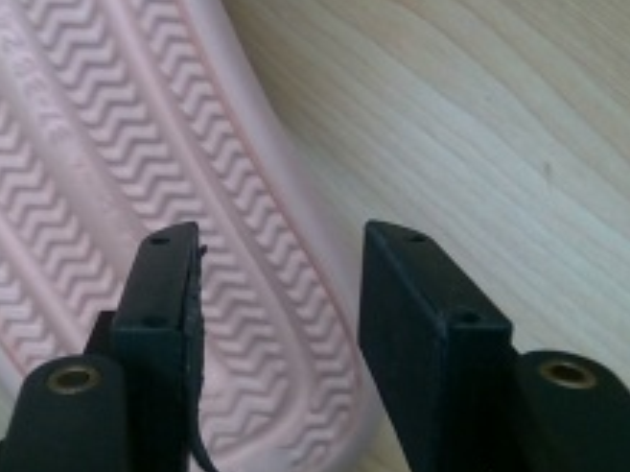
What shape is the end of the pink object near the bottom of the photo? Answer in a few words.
Rounded
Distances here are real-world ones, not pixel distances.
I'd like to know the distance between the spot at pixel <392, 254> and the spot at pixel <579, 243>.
14.7 centimeters
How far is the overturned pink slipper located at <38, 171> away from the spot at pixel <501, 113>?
15.9 centimeters
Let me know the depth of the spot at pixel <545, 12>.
23.9 centimeters
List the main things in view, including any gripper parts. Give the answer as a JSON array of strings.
["upside-down pink slipper", "light wood-grain surface", "two dark gripper fingers"]
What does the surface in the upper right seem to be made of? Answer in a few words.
Light wood or wood-look laminate
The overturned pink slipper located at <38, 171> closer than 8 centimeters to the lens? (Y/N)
N
